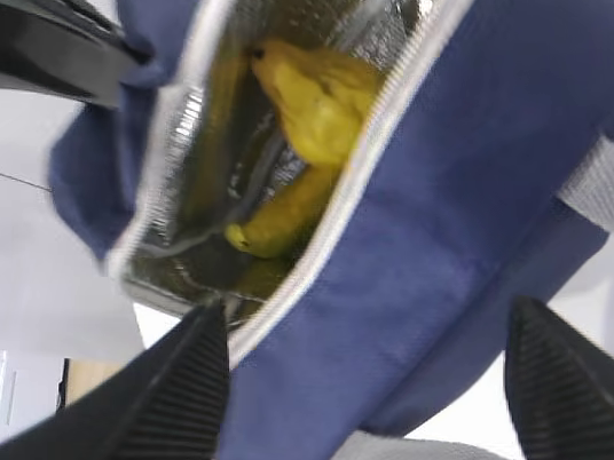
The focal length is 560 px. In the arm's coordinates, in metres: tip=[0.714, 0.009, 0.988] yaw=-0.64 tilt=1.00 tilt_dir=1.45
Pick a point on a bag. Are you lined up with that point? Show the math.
Bag: at (522, 65)
Where the gripper would land, going straight down: (449, 358)
Offset right in the picture ≈ 0.039 m
Offset up in the picture ≈ 0.060 m
Picture right, in the arm's axes = (cos(yaw), sin(yaw)) = (cos(-0.64), sin(-0.64)) = (0.802, -0.597)
Picture up, in the arm's axes = (-sin(yaw), cos(yaw)) = (0.597, 0.802)
Move = offset right * picture right + offset up * picture up = 0.039 * (0.802, -0.597) + 0.060 * (0.597, 0.802) = (0.067, 0.025) m
New position = tip + move = (0.714, 0.009) + (0.067, 0.025) = (0.781, 0.034) m
Length of the move = sqrt(0.067^2 + 0.025^2) = 0.072 m
Lined up (within 0.02 m)? 0.072 >= 0.02, so no
